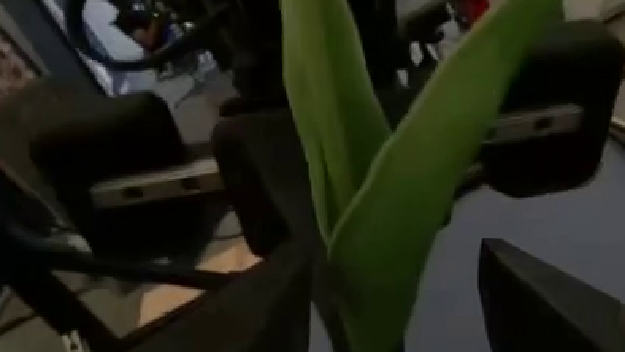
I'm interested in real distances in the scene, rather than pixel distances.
<question>What's the spatial distance between the spot at pixel (468, 126) and the spot at pixel (211, 214)? Answer in a sentence.</question>
<answer>The spot at pixel (468, 126) and the spot at pixel (211, 214) sit about 116 millimetres from each other.</answer>
<question>How far off is the spot at pixel (446, 113) from whoever took this picture? Answer in a sentence.</question>
<answer>The distance from the camera to the spot at pixel (446, 113) is 102 millimetres.</answer>
<question>When you look at this photo, can you tell me which of the two, the spot at pixel (16, 7) or the spot at pixel (283, 191), is positioned farther away from the camera that took it? Answer in a sentence.</question>
<answer>Comparing the spot at pixel (16, 7) with the spot at pixel (283, 191), the object at greater depth is the spot at pixel (16, 7).</answer>
